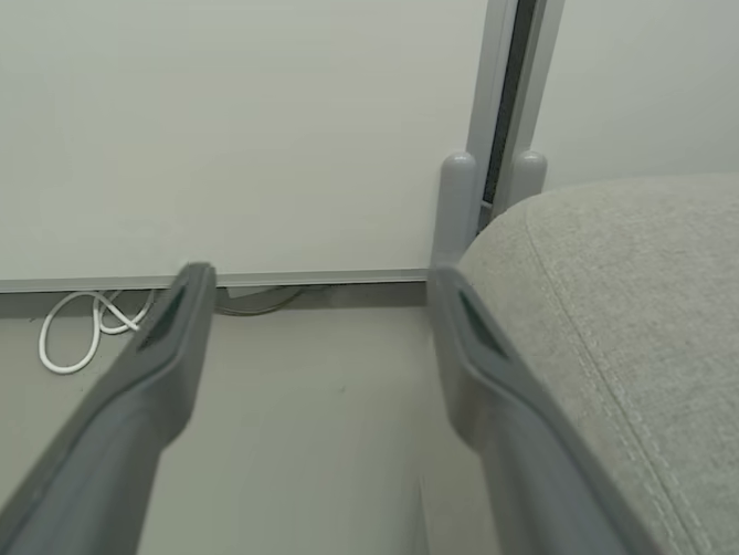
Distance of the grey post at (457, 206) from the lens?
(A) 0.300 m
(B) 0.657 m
(B)
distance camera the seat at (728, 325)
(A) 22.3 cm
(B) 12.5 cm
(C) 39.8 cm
(A)
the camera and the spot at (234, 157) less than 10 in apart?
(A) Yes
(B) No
(B)
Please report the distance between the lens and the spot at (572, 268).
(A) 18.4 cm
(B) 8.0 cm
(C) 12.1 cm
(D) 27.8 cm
(D)
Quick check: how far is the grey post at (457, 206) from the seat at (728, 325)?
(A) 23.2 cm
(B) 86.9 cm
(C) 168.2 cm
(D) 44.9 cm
(D)
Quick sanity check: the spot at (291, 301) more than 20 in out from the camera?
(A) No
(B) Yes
(B)
